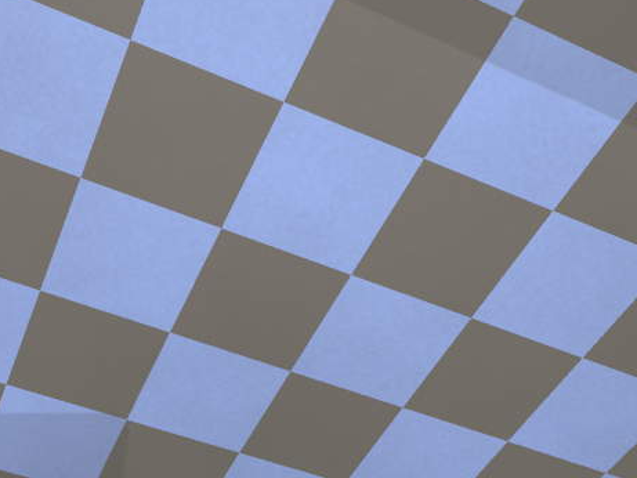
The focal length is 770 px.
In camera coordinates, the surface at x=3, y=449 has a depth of 5 in.
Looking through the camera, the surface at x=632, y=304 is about 5 in away.
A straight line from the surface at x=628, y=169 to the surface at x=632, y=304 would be 1 in long.
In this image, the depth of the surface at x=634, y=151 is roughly 4 in.
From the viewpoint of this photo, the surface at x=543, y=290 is 5 in away.
